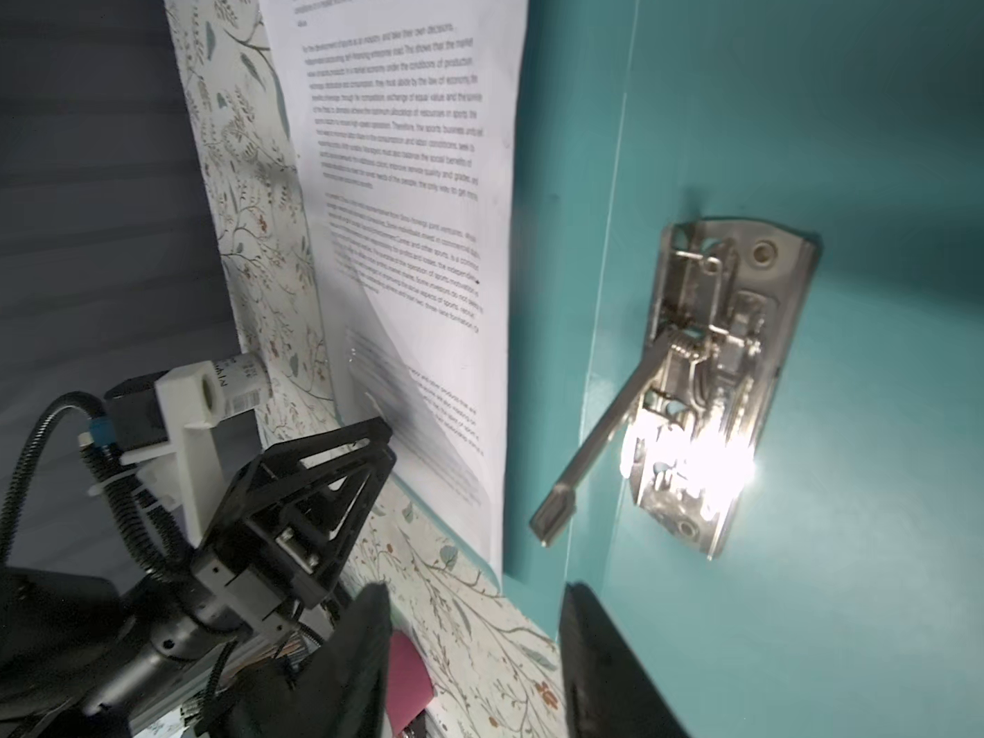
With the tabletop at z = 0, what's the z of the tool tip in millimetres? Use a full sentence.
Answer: To bring its tips level with the tabletop, the hand must descend 89 mm.
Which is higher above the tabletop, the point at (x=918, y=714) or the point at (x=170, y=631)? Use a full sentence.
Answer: Of the point at (x=918, y=714) and the point at (x=170, y=631), the point at (x=170, y=631) is higher.
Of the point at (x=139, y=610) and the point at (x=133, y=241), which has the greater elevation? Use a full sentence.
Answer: Of the point at (x=139, y=610) and the point at (x=133, y=241), the point at (x=139, y=610) is higher.
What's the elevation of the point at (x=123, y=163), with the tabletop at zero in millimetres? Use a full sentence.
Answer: Measured up from the tabletop, the point at (x=123, y=163) is at 59 mm.
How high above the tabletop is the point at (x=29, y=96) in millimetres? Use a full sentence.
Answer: Relative to the tabletop, the height of the point at (x=29, y=96) is 114 mm.
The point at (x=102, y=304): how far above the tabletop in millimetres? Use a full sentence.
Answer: Measured up from the tabletop, the point at (x=102, y=304) is at 113 mm.
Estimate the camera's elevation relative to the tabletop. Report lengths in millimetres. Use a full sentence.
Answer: The lens's height over the tabletop is 131 mm.
